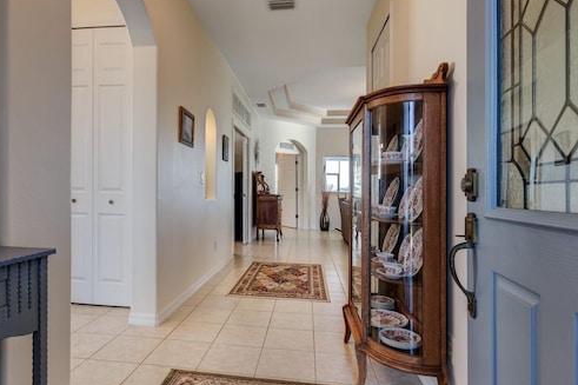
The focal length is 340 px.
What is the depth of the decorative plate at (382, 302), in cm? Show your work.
Edges: (370, 301), (395, 303)
Real size: about 14.0 cm
Apparent size = sqrt((395 - 370)^2 + (303 - 301)^2) = 25 px
Depth = focal length * real size / apparent size = 340 * 14.0 / 25 = 190.4 cm
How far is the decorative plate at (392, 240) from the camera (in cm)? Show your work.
Edges: (396, 223), (386, 253)
Real size: about 17.0 cm
Apparent size = sqrt((396 - 386)^2 + (253 - 223)^2) = 32 px
Depth = focal length * real size / apparent size = 340 * 17.0 / 32 = 180.6 cm
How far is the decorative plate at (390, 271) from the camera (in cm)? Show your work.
Edges: (373, 270), (403, 270)
Real size: about 16.1 cm
Apparent size = 403 - 373 = 30 px
Depth = focal length * real size / apparent size = 340 * 16.1 / 30 = 182.5 cm
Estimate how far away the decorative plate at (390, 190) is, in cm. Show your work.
Edges: (398, 176), (385, 206)
Real size: about 17.7 cm
Apparent size = sqrt((398 - 385)^2 + (206 - 176)^2) = 33 px
Depth = focal length * real size / apparent size = 340 * 17.7 / 33 = 182.4 cm
